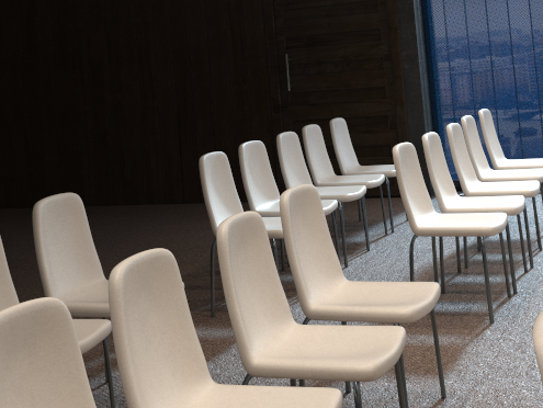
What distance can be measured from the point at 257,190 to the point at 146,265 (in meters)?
3.61

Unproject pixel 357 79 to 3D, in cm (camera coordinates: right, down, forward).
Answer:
(84, -121, 948)

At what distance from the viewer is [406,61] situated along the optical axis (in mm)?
9249

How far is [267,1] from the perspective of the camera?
31.8 ft

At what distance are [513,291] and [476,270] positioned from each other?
0.64 metres

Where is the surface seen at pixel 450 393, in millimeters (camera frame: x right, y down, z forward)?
(738, 755, 4229)

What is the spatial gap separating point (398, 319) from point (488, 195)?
110 inches

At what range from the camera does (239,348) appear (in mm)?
3259

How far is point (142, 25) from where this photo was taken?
33.7 feet

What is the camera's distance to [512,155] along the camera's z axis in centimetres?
924

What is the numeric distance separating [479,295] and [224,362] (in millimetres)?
1623

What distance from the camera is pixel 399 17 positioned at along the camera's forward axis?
30.2ft

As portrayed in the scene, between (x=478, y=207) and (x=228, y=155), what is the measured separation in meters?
4.73

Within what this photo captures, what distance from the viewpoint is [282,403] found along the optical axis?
290 cm

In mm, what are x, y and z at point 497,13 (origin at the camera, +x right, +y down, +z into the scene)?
(2171, -1787, 9042)

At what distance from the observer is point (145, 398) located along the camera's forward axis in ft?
9.13

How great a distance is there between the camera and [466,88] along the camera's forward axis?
366 inches

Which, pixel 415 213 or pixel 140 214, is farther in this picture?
pixel 140 214

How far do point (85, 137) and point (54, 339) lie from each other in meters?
8.48

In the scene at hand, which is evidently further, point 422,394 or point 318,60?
point 318,60

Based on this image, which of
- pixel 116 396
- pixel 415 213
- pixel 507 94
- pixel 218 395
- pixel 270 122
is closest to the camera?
pixel 218 395

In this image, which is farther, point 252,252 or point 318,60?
point 318,60

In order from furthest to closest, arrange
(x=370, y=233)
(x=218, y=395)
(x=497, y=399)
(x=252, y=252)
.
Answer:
1. (x=370, y=233)
2. (x=497, y=399)
3. (x=252, y=252)
4. (x=218, y=395)
